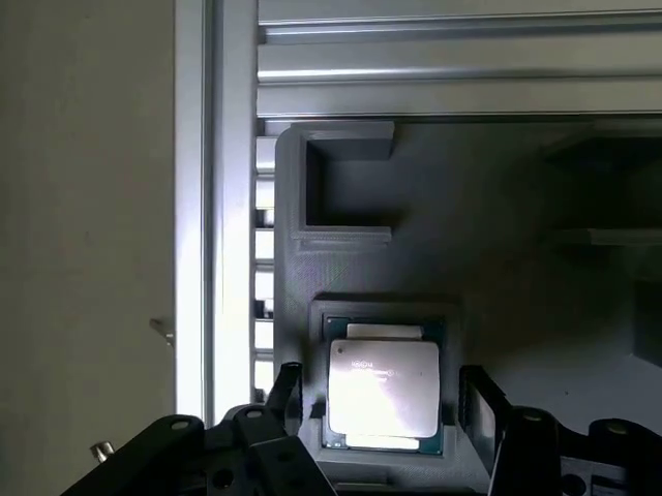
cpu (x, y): (x=383, y=385)
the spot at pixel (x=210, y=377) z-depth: 18.1 cm.
